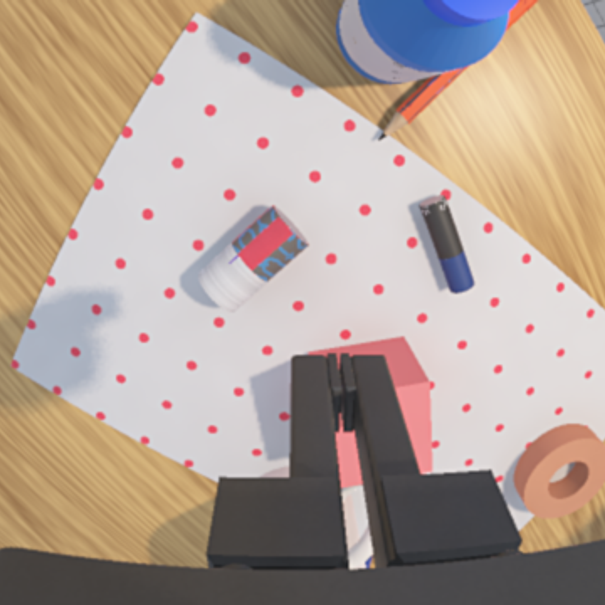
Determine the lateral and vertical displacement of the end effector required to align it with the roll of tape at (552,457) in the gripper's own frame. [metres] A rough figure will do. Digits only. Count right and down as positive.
+0.15, +0.14

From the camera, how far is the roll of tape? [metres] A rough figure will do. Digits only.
0.30

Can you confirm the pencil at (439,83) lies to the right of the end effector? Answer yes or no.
yes

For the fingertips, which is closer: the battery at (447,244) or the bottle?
bottle

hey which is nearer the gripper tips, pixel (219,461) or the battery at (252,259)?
battery at (252,259)

